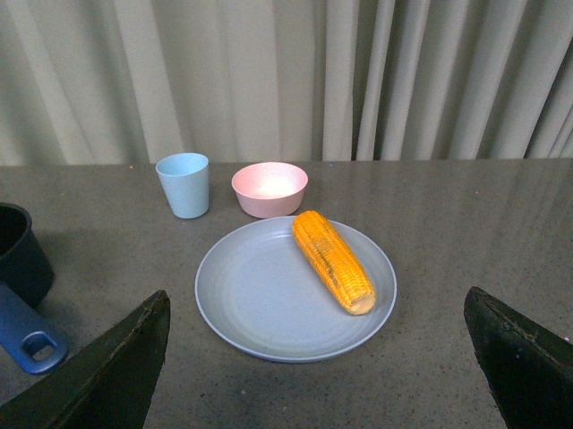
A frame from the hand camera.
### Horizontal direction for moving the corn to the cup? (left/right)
left

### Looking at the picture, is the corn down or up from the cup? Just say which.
down

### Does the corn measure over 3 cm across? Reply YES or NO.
YES

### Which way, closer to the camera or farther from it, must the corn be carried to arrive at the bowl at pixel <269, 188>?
farther

